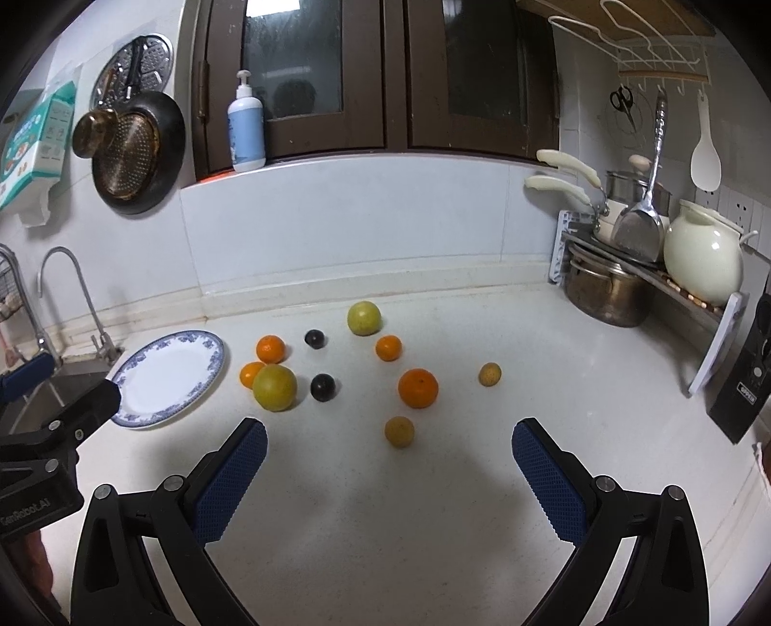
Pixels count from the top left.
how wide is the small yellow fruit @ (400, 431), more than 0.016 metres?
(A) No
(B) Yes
B
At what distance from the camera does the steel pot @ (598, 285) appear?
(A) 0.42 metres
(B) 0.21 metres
A
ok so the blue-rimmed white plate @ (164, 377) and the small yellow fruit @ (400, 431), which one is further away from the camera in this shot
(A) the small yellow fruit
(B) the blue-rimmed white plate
B
